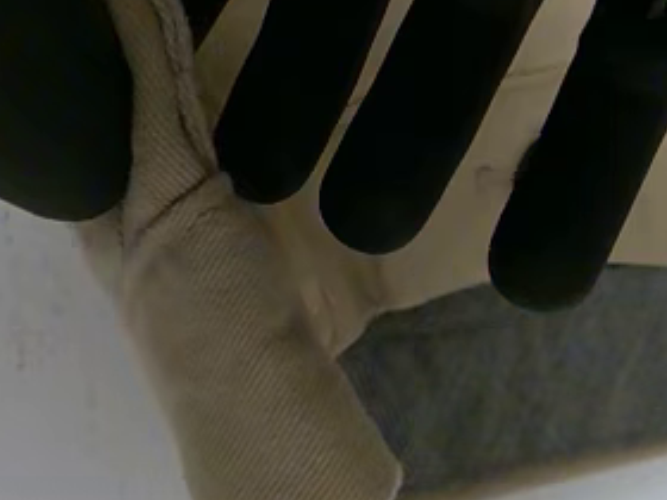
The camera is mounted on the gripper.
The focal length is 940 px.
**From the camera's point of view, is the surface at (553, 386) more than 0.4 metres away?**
no

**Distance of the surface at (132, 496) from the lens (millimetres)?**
I'd estimate 190 millimetres.

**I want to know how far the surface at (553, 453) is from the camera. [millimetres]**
Estimated at 213 millimetres.

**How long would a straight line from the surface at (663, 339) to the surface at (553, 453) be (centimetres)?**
Around 3.8 centimetres.

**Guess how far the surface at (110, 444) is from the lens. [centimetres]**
19.0 centimetres or so.

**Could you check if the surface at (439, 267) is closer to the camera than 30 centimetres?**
yes

